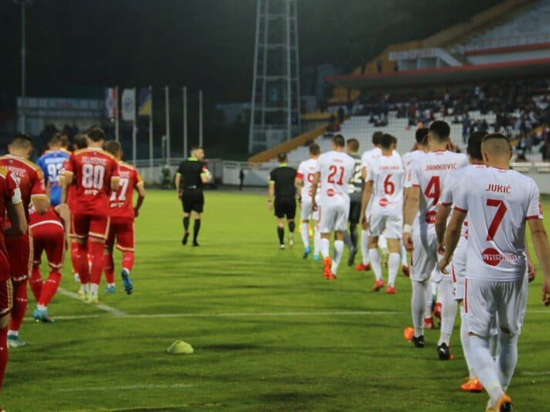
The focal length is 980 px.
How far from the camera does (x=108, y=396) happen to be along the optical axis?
25.7 ft

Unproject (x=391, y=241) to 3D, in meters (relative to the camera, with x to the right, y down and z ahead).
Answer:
(1.68, 0.51, 14.12)

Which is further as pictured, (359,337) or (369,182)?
(369,182)

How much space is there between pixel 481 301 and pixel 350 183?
38.4 feet

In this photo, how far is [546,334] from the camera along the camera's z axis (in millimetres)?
11152

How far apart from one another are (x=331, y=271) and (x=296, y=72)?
187 ft

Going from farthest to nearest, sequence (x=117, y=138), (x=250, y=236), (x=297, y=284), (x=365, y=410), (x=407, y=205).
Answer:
(x=117, y=138) > (x=250, y=236) > (x=297, y=284) > (x=407, y=205) > (x=365, y=410)

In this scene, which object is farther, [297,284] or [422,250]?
[297,284]

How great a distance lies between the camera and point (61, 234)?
11.3m

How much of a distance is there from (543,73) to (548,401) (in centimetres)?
5666

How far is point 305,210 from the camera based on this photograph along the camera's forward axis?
2103 cm

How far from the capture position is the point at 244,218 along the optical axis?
110 feet

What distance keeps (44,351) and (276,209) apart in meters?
12.7

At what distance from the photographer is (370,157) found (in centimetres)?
1533

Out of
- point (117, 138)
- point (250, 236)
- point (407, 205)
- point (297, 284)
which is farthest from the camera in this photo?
point (117, 138)

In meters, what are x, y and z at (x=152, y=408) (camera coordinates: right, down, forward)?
(-0.92, 1.53, 7.43)

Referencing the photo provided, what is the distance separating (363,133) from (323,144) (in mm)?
3533

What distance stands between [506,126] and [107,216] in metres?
44.4

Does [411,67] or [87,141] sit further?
[411,67]

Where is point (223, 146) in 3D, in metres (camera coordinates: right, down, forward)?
(-4.07, -4.68, 77.30)

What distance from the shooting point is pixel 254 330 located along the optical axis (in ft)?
37.1

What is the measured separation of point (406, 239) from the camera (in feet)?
30.9

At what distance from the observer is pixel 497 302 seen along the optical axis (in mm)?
7053
